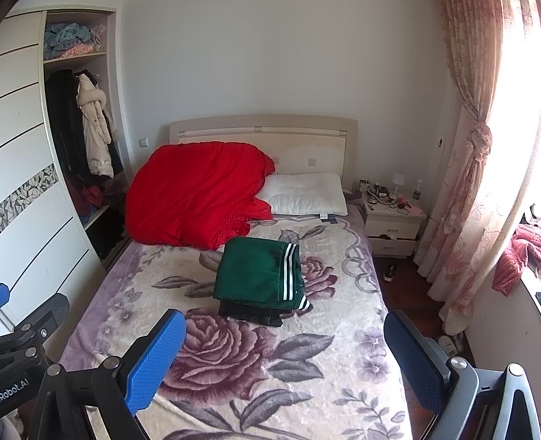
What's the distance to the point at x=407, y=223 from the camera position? ~4.6 feet
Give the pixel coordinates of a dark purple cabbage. This image doesn't seem to have a dark purple cabbage in it.
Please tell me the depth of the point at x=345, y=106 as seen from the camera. ~4.4 feet
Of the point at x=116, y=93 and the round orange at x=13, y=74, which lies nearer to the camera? I can't see the round orange here.
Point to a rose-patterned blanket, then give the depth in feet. x=247, y=387, 1.8 feet
